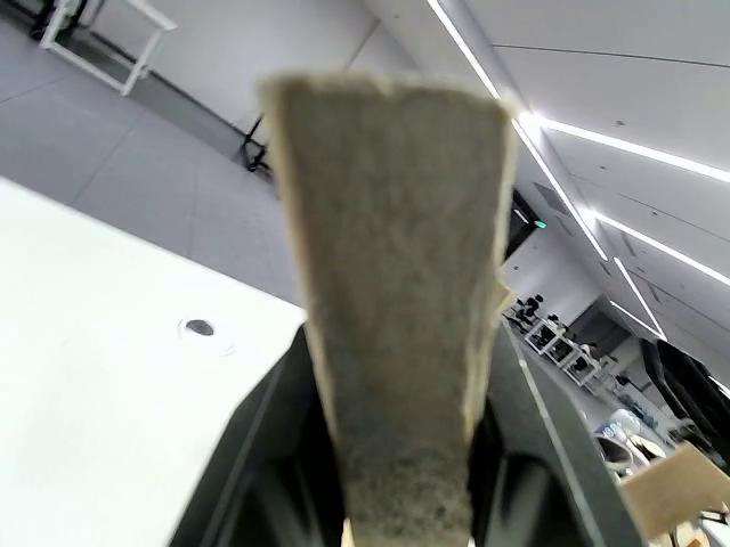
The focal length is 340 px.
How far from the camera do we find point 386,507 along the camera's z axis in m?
0.062

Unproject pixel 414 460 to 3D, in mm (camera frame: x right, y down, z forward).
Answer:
(6, 28, 58)

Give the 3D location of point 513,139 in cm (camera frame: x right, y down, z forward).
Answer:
(1.8, -2.0, 4.7)

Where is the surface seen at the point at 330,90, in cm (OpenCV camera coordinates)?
(-0.6, -2.4, 4.1)

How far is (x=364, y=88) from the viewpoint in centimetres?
4.2

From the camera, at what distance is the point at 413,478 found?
0.059 m

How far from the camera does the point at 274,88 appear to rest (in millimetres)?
42

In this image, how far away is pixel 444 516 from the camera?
0.062 metres

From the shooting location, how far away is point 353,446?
0.058 meters

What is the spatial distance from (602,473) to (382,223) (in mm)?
49

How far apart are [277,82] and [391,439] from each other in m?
0.054

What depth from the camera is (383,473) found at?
59mm

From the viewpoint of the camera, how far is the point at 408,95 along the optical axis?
4.2cm

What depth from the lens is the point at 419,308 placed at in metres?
0.052
